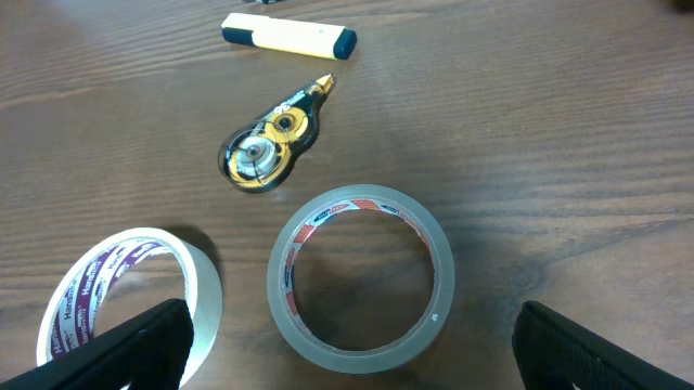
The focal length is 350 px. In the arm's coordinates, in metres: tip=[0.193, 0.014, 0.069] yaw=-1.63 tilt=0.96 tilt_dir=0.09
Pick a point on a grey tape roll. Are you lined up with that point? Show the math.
Grey tape roll: pixel (362, 196)
Going straight down, the gripper lands at: (382, 345)
Offset right in the picture ≈ -0.007 m
Offset up in the picture ≈ 0.075 m
Picture right, in the arm's axes = (cos(yaw), sin(yaw)) = (cos(-1.63), sin(-1.63)) = (-0.059, -0.998)
Picture up, in the arm's axes = (-sin(yaw), cos(yaw)) = (0.998, -0.059)
Move = offset right · picture right + offset up · picture up = -0.007 · (-0.059, -0.998) + 0.075 · (0.998, -0.059) = (0.075, 0.003) m
Goal = tip + move = (0.193, 0.014) + (0.075, 0.003) = (0.268, 0.017) m
Distance to move = √(0.075² + 0.003²) = 0.075 m
Lined up (within 0.02 m)? 0.075 ≥ 0.02, so no
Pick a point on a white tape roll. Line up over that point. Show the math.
White tape roll: pixel (66, 330)
Going straight down, the gripper lands at: (382, 345)
Offset right in the picture ≈ -0.172 m
Offset up in the picture ≈ 0.009 m
Picture right, in the arm's axes = (cos(yaw), sin(yaw)) = (cos(-1.63), sin(-1.63)) = (-0.059, -0.998)
Picture up, in the arm's axes = (-sin(yaw), cos(yaw)) = (0.998, -0.059)
Move = offset right · picture right + offset up · picture up = -0.172 · (-0.059, -0.998) + 0.009 · (0.998, -0.059) = (0.019, 0.171) m
Goal = tip + move = (0.193, 0.014) + (0.019, 0.171) = (0.212, 0.185) m
Distance to move = √(0.019² + 0.171²) = 0.172 m
Lined up before moving (within 0.02 m)? 0.172 ≥ 0.02, so no
